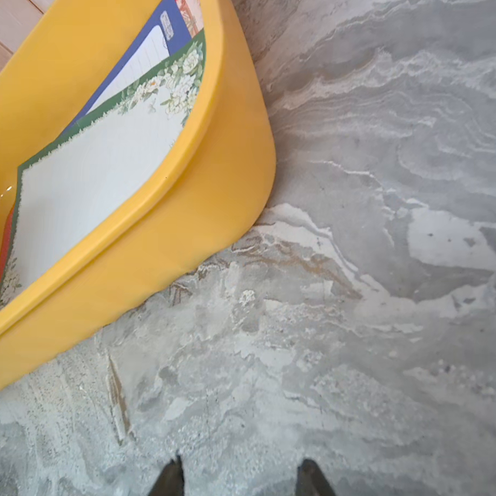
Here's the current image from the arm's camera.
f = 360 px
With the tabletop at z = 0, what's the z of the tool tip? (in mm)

Roughly 50 mm.

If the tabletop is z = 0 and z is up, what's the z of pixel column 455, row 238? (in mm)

Roughly 0 mm.

